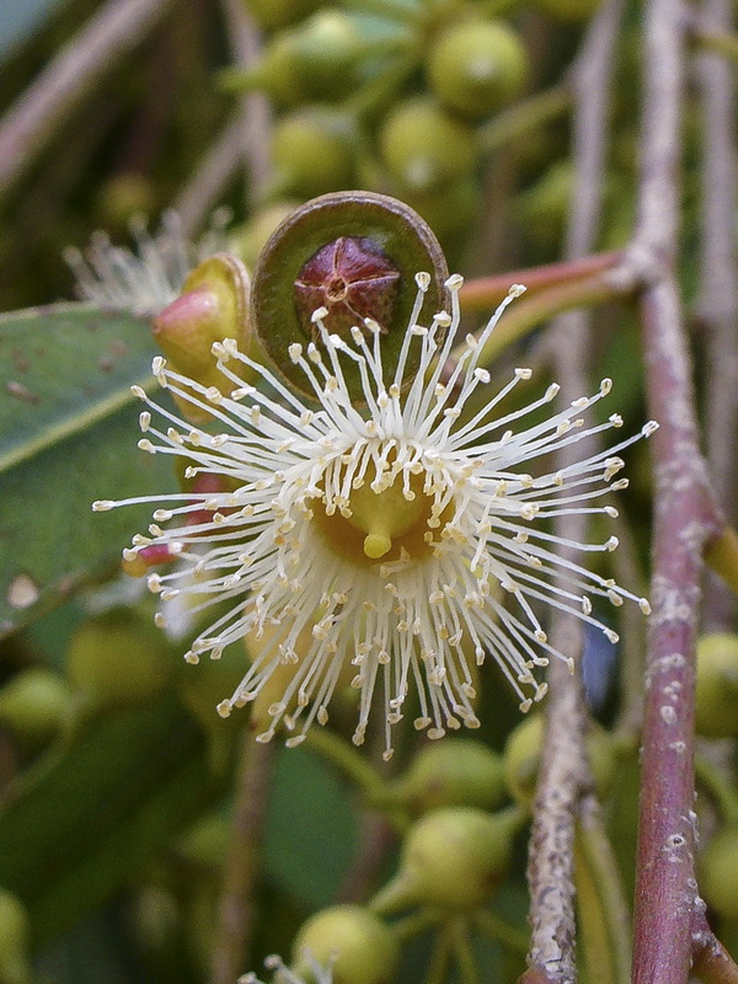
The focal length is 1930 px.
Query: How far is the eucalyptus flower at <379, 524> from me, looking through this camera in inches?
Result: The distance between the camera and the eucalyptus flower at <379, 524> comes out to 5 inches.
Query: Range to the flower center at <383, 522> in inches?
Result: The flower center at <383, 522> lies at roughly 5 inches from the camera.
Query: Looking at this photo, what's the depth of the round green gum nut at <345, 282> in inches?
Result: The round green gum nut at <345, 282> sits 4 inches from the camera.
